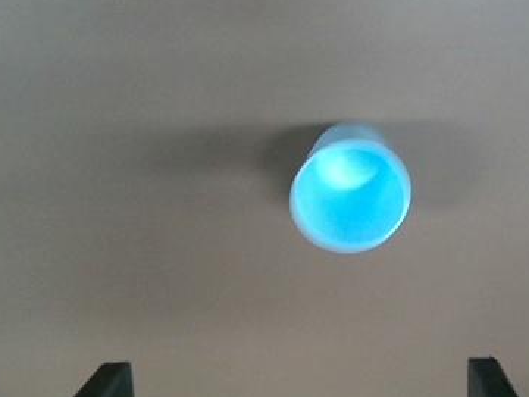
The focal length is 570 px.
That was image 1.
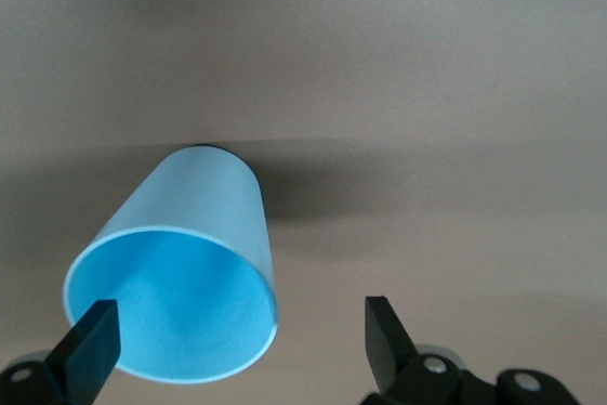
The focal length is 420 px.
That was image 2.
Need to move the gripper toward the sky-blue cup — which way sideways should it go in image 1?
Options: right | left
right
